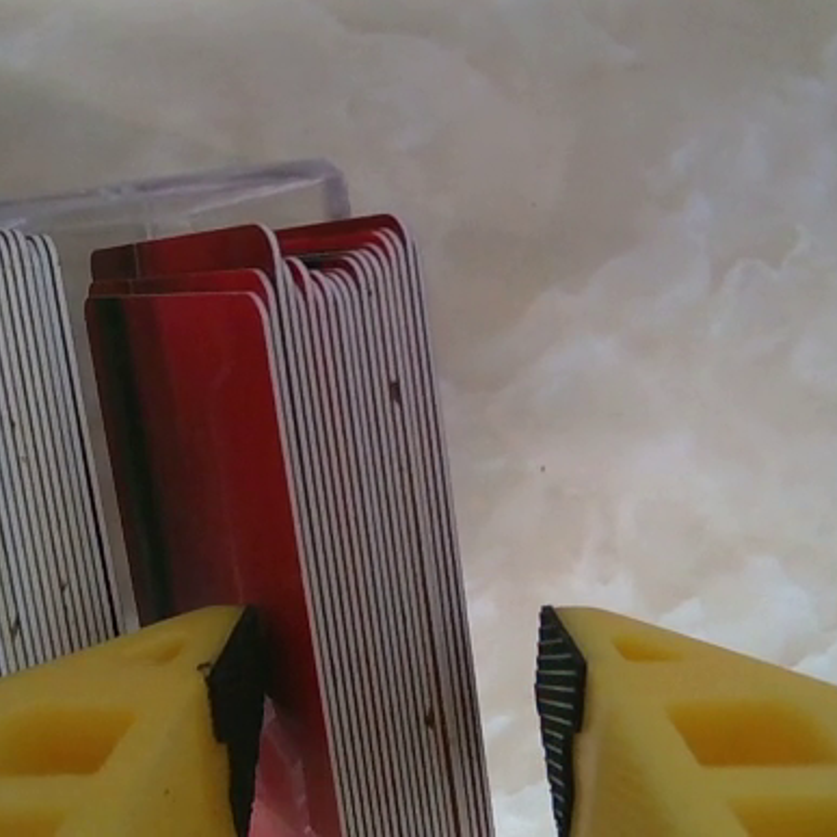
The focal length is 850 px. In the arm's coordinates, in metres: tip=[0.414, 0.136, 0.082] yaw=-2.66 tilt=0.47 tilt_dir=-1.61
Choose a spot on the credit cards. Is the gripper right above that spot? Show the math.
Credit cards: pixel (355, 492)
Spot straight below the gripper: (404, 648)
Offset right in the picture ≈ -0.008 m
Offset up in the picture ≈ 0.020 m
Picture right, in the arm's axes = (cos(yaw), sin(yaw)) = (cos(-2.66), sin(-2.66)) = (-0.886, -0.463)
Picture up, in the arm's axes = (-sin(yaw), cos(yaw)) = (0.463, -0.886)
Move = offset right × picture right + offset up × picture up = -0.008 × (-0.886, -0.463) + 0.020 × (0.463, -0.886) = (0.016, -0.014) m
Goal = tip + move = (0.414, 0.136) + (0.016, -0.014) = (0.430, 0.122) m
Length of the move = √(0.016² + (-0.014)²) = 0.021 m
Lined up (within 0.02 m)? 0.021 ≥ 0.02, so no
